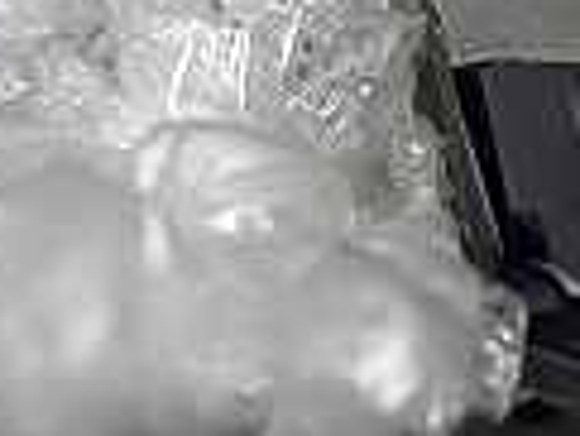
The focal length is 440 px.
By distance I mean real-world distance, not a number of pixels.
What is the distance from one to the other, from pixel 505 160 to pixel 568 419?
0.363 metres

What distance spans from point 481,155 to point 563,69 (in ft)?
0.536

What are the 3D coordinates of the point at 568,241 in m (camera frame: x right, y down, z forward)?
(0.329, 0.029, 0.486)

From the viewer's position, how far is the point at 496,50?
82.9 cm

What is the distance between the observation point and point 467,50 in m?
0.817

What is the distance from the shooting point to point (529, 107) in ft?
1.675

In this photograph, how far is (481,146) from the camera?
0.512 m

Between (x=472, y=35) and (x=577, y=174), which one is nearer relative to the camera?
(x=577, y=174)

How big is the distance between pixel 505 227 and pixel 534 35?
1.910ft

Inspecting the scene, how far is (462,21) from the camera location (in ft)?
2.681

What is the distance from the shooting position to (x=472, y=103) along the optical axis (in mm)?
521

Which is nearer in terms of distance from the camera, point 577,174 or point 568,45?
point 577,174

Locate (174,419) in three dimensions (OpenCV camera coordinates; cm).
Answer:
(-3.5, 6.2, 13.7)

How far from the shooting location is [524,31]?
84.4cm

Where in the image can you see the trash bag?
(227,246)

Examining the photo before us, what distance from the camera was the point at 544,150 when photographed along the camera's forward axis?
503mm

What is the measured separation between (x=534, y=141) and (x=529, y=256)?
5.75 inches
